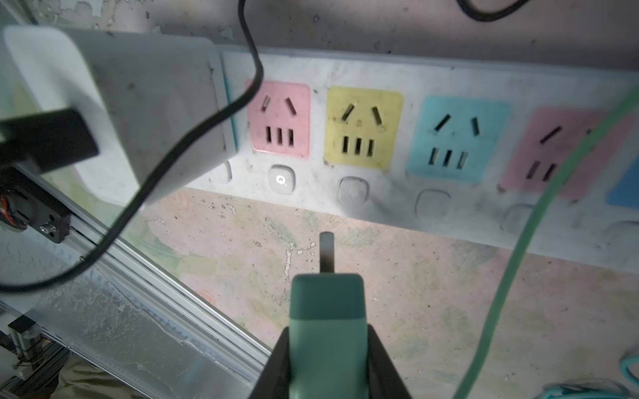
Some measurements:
### So how far is the white power strip at (380, 197) from the green plug at (326, 311)? (Unit: metres) Return JSON.
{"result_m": 0.068}

### Would you say the white charger at (138, 103) is behind the yellow socket at (363, 130), depth-wise, from the camera's view? Return JSON.
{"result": false}

### Give me the range from the camera to the green plug at (326, 311). (Unit: metres) Return JSON.
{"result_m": 0.075}

### As seen in the photo, which lies farther from the camera: the point at (106, 353) or the white power strip at (380, 197)? Return JSON.
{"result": "point at (106, 353)"}

### please estimate depth for the point at (232, 230)
(Unit: metres) Return JSON.
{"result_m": 0.209}

